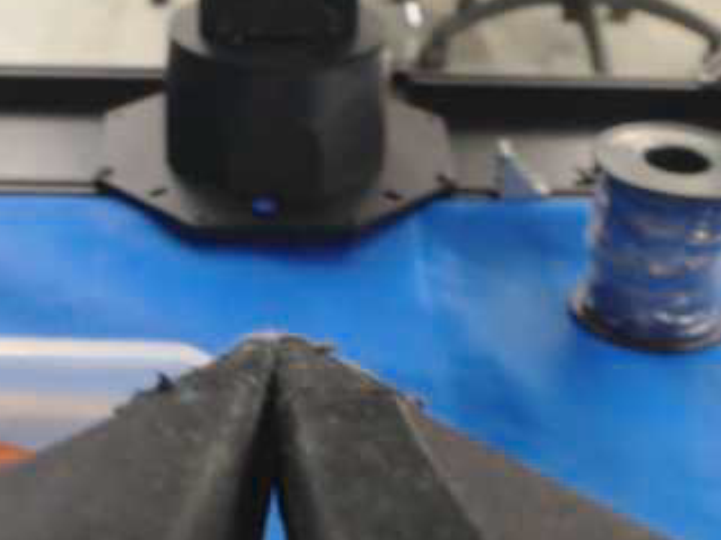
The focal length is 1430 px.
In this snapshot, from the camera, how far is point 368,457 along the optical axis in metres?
0.12

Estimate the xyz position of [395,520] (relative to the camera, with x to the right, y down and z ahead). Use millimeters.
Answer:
(3, 18, 102)

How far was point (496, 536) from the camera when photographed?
0.324ft

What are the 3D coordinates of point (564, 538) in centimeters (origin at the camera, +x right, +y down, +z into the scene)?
(1.4, 1.8, 9.8)

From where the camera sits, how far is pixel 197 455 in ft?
0.39

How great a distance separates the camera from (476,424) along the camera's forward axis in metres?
0.58

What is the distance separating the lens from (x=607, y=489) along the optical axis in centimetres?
54.8

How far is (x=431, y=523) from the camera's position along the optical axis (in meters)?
0.10

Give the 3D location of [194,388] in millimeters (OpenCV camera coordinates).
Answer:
(-16, 12, 140)

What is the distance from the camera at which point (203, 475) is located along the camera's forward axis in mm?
113

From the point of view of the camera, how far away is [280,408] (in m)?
0.14

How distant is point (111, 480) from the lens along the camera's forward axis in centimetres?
11.0
